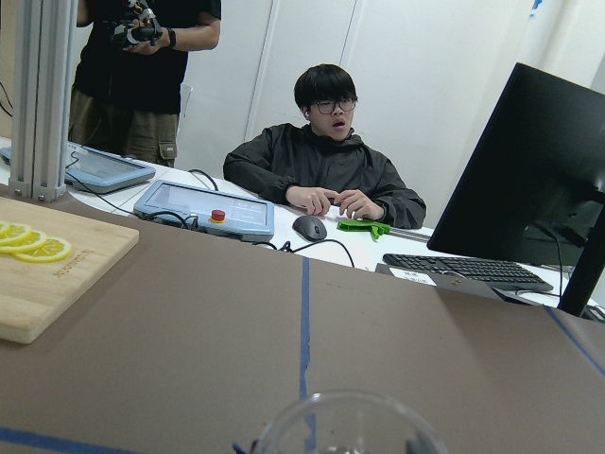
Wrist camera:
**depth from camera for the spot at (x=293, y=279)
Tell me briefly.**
597 mm from the camera.

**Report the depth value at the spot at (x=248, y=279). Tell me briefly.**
Estimated at 566 mm.

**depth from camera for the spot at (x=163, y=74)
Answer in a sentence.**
The depth is 1581 mm.

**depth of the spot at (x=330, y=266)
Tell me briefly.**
About 667 mm.

